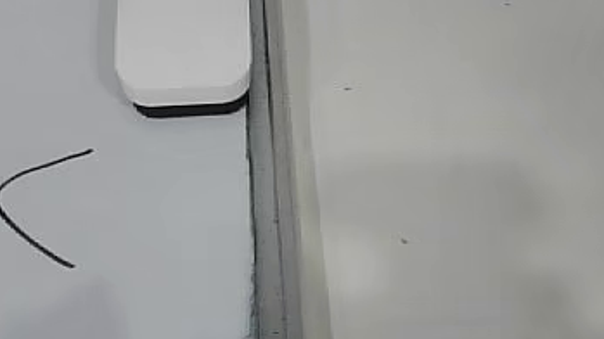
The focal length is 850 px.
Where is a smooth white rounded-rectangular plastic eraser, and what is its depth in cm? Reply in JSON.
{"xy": [182, 9], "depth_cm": 39.6}
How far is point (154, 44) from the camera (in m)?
0.384
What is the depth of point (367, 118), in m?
0.410
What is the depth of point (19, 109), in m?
0.399
